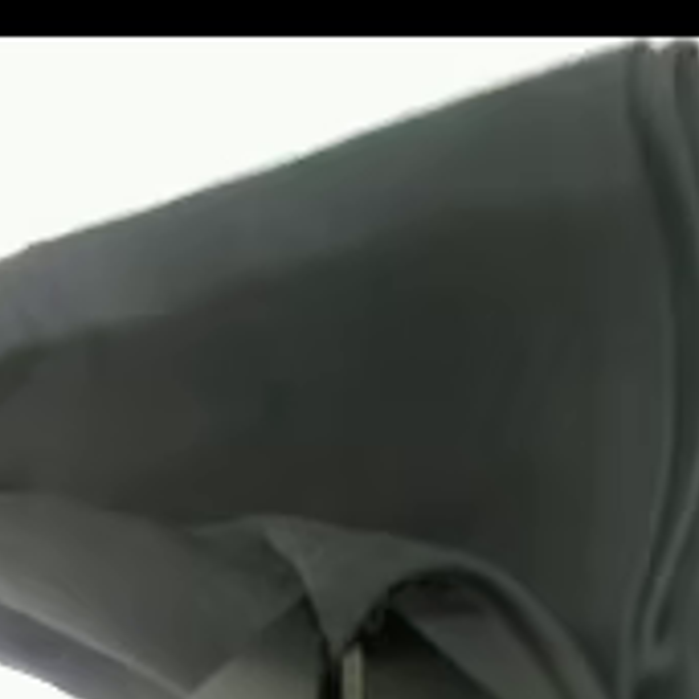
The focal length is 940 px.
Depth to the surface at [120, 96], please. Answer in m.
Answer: Approx. 0.296 m.
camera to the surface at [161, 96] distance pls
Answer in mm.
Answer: Approx. 283 mm.
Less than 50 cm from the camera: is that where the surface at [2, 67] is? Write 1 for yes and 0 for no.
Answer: 1
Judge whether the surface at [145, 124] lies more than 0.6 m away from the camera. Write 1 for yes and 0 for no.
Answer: 0
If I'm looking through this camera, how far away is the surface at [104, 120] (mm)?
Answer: Approx. 303 mm.
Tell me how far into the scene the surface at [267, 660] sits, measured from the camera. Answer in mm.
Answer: Approx. 148 mm.
